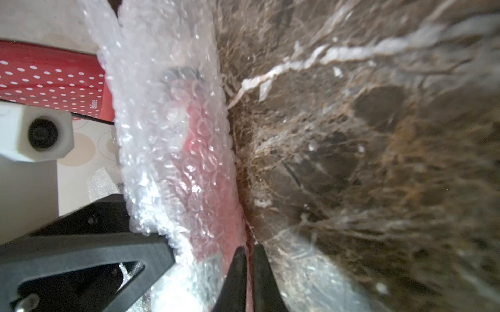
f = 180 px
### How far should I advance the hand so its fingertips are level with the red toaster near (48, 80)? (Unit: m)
0.220 m

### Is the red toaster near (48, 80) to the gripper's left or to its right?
left

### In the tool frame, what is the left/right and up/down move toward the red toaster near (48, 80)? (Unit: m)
left by 0.308 m, up by 0.063 m

